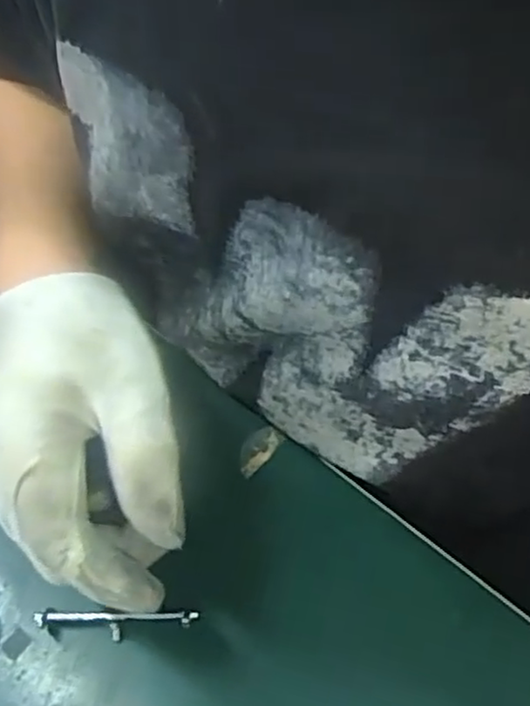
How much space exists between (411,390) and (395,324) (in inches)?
1.49

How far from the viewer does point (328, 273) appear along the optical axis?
0.26 meters

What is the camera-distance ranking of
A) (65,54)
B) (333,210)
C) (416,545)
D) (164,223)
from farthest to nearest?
1. (416,545)
2. (164,223)
3. (65,54)
4. (333,210)

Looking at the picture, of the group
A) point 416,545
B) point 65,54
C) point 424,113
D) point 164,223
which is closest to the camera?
point 424,113

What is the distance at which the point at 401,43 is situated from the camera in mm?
188

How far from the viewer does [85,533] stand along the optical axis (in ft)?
0.79

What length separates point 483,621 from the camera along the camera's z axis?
12.81 inches

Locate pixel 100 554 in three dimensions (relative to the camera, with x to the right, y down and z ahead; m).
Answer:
(-0.056, 0.068, 0.241)

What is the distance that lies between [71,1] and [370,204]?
0.14 meters

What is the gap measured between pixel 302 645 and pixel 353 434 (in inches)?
3.82

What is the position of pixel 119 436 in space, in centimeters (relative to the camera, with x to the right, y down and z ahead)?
(-5.3, 3.0, 25.5)

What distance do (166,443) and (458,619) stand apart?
6.60 inches

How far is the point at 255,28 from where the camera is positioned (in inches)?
8.17

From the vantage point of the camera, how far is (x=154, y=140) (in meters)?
0.26

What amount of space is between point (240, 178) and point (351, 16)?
0.08 meters

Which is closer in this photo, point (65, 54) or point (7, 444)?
point (7, 444)

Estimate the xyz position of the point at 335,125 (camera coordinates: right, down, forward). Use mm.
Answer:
(22, -71, 215)

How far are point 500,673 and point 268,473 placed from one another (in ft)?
0.45

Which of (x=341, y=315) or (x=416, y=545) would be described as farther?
(x=416, y=545)

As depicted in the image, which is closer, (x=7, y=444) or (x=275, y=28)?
(x=275, y=28)

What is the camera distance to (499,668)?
0.32 meters

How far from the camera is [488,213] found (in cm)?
21.2

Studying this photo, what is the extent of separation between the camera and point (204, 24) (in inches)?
8.57
